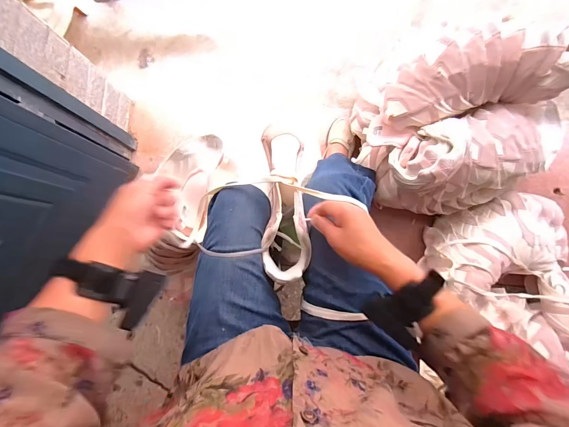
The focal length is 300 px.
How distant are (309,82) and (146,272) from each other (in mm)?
1065

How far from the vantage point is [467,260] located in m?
0.689

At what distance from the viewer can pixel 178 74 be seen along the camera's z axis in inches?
41.96

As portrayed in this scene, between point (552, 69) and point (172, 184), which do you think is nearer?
point (172, 184)

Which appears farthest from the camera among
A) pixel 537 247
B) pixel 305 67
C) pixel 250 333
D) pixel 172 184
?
pixel 305 67

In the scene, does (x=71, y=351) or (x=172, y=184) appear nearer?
(x=71, y=351)

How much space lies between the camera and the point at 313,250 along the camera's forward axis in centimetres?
47.2

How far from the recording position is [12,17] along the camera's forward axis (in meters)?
0.587

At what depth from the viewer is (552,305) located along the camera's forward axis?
28.11 inches

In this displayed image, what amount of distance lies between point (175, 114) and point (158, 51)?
10.28 inches

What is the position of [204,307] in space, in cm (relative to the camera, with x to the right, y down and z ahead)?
(-11.8, 13.8, 44.1)

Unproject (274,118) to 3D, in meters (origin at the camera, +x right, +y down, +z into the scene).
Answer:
(-0.036, -0.338, 1.068)

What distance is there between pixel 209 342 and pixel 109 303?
164 mm

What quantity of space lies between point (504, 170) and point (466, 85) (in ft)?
0.666

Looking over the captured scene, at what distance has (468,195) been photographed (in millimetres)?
761

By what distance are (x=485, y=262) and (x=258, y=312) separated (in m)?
0.560

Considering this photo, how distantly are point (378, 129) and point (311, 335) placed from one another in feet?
1.634

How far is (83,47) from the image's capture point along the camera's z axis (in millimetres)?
1080

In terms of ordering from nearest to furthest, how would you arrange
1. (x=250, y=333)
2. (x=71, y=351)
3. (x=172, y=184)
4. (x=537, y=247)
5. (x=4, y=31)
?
(x=71, y=351) → (x=250, y=333) → (x=172, y=184) → (x=4, y=31) → (x=537, y=247)

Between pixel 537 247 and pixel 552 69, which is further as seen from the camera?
pixel 537 247

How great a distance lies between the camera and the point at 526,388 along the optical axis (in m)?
0.252

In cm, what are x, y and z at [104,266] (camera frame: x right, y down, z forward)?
(-18.6, 5.5, 31.0)

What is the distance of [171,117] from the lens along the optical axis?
1027 mm
